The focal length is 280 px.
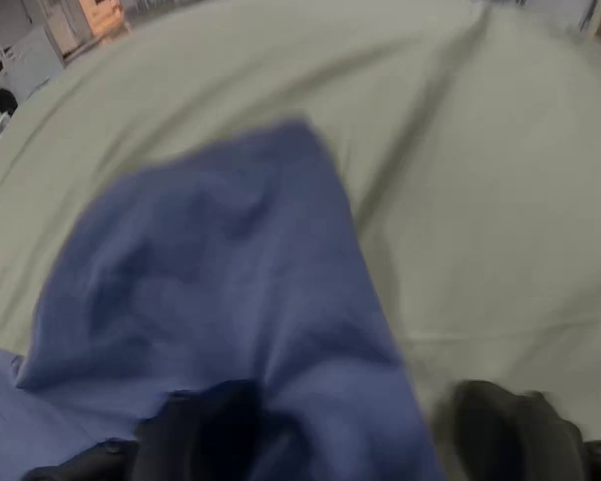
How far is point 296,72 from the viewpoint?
17.4 centimetres

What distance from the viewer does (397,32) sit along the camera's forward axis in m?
0.197

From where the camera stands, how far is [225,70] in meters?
0.194

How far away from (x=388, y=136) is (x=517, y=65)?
16.9 centimetres

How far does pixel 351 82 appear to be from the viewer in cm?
15.8

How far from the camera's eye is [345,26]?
0.212 metres

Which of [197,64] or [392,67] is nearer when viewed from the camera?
[392,67]

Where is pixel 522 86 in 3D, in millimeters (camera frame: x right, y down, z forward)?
(158, -124, 146)

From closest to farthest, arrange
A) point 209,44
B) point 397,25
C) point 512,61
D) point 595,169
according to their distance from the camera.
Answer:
1. point 595,169
2. point 512,61
3. point 397,25
4. point 209,44

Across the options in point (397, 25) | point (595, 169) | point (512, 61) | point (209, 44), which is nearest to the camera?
point (595, 169)

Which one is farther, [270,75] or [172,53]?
[172,53]

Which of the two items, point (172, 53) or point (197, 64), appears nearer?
point (197, 64)

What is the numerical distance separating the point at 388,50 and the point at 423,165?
0.119 meters

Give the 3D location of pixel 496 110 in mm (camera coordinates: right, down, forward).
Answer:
(115, -85, 133)

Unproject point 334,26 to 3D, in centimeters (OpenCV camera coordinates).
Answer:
(2.0, -20.0, 21.5)

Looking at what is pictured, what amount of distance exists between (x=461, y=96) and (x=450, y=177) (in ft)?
0.215

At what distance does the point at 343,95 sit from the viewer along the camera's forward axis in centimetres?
15.2

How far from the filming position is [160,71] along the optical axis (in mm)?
228

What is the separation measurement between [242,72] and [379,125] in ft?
0.385

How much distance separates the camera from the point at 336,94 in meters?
0.153

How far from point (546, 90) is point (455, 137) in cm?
12.7

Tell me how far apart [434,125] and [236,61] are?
164mm

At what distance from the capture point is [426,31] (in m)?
0.197
